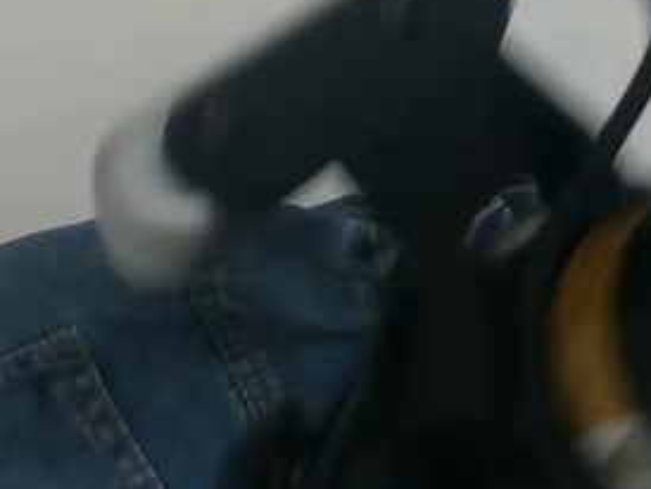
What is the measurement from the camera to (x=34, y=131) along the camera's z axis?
1.587 feet

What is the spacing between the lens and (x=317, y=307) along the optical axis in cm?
43.6

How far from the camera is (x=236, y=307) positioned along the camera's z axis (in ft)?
1.421

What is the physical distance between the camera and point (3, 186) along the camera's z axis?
473mm

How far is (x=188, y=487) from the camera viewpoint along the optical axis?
409mm

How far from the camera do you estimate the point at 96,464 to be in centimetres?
40.8

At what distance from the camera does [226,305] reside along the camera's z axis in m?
0.433

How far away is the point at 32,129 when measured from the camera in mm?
484

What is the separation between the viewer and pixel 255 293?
0.433 metres
